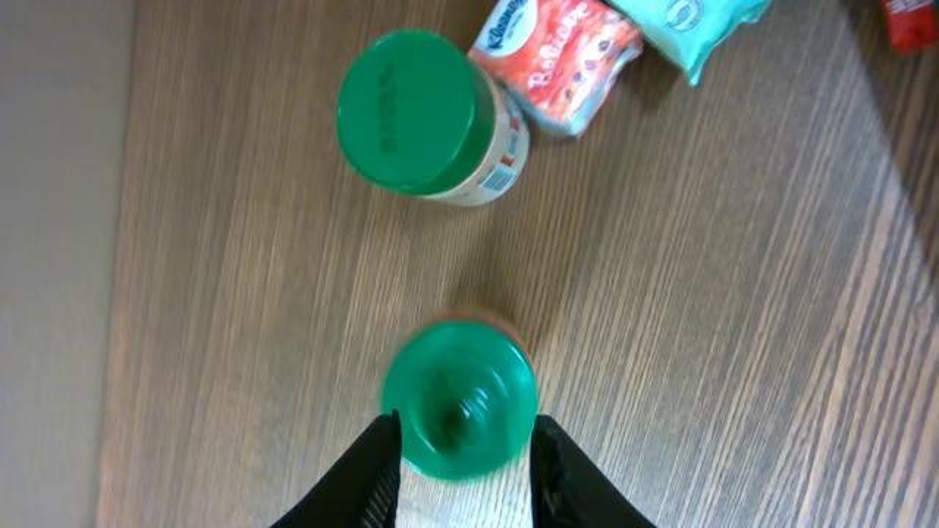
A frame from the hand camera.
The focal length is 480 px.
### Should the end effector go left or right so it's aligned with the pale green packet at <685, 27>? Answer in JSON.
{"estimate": "right"}

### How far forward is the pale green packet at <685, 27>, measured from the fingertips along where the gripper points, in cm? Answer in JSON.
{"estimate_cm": 15.2}

